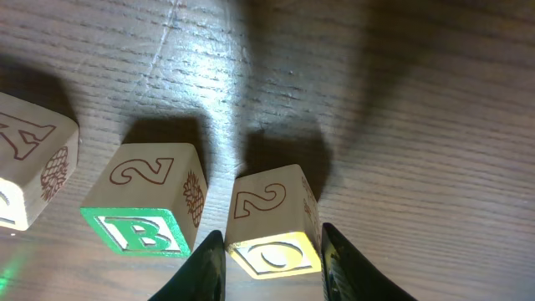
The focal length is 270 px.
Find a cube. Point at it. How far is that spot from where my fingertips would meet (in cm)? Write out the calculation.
Where the fingertips would meet: pixel (264, 248), depth ~ 9.5 cm
Cube: pixel (272, 237), depth ~ 8.4 cm
Forward = object depth - fingertip depth = 8.4 - 9.5 = -1.1 cm
Right of the fingertips ~ 0.2 cm
Down from the fingertips ~ -0.8 cm
Total distance = sqrt(forward**2 + right**2 + down**2) = sqrt((-1.1)**2 + 0.2**2 + (-0.8)**2) = 1.4 cm
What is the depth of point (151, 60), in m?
0.081
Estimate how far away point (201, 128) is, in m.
0.097
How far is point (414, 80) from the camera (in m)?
0.081
